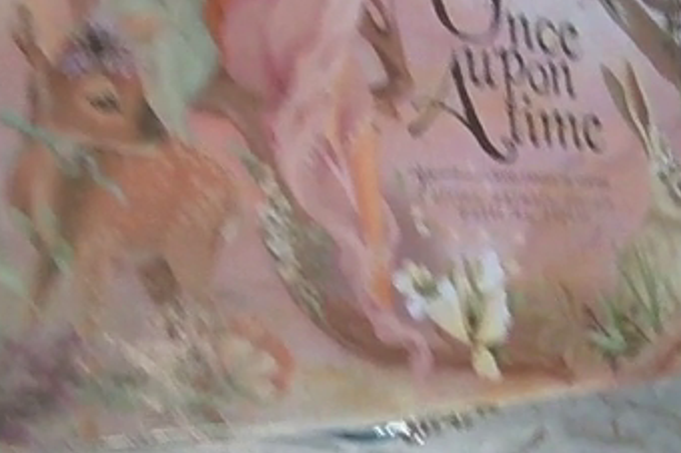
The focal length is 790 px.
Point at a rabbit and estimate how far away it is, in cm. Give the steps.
Position in the image: (657, 265)
Opposite edges: (649, 105), (662, 328)
Apparent size = sqrt((662 - 649)**2 + (328 - 105)**2) = 223 px
Actual size ~ 7.0 cm
Depth = focal length * actual size / apparent size = 790 * 7.0 / 223 = 24.8 cm
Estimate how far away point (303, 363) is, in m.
0.169
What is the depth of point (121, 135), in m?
0.156
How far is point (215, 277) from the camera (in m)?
0.162
